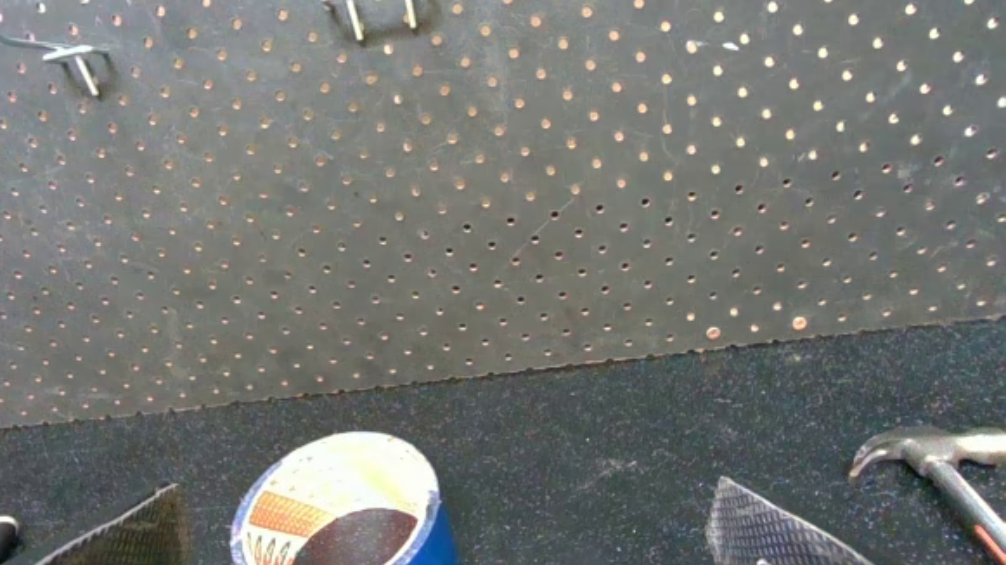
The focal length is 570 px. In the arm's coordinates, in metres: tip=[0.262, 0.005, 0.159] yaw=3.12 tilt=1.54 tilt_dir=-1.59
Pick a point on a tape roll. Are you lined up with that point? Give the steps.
Tape roll: pixel (341, 546)
Going straight down, the gripper lands: below the picture
Error right in the picture ≈ -0.081 m
Error up in the picture ≈ 0.110 m
Picture right, in the arm's axes = (cos(yaw), sin(yaw)) = (cos(3.12), sin(3.12)) = (-1.000, 0.022)
Picture up, in the arm's axes = (-sin(yaw), cos(yaw)) = (-0.022, -1.000)
Move = error right × picture right + error up × picture up = -0.081 × (-1.000, 0.022) + 0.110 × (-0.022, -1.000) = (0.079, -0.112) m
Goal = tip + move = (0.262, 0.005) + (0.079, -0.112) = (0.341, -0.107) m
Length of the move = √(0.079² + (-0.112)²) = 0.137 m
Lined up (within 0.02 m)? 0.137 ≥ 0.02, so no
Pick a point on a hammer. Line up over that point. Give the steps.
Hammer: pixel (934, 449)
Going straight down, the gripper lands: below the picture
Error right in the picture ≈ 0.196 m
Error up in the picture ≈ 0.123 m
Picture right, in the arm's axes = (cos(yaw), sin(yaw)) = (cos(3.12), sin(3.12)) = (-1.000, 0.022)
Picture up, in the arm's axes = (-sin(yaw), cos(yaw)) = (-0.022, -1.000)
Move = error right × picture right + error up × picture up = 0.196 × (-1.000, 0.022) + 0.123 × (-0.022, -1.000) = (-0.199, -0.119) m
Goal = tip + move = (0.262, 0.005) + (-0.199, -0.119) = (0.063, -0.114) m
Length of the move = √((-0.199)² + (-0.119)²) = 0.232 m
Already lined up (within 0.02 m)? 0.232 ≥ 0.02, so no
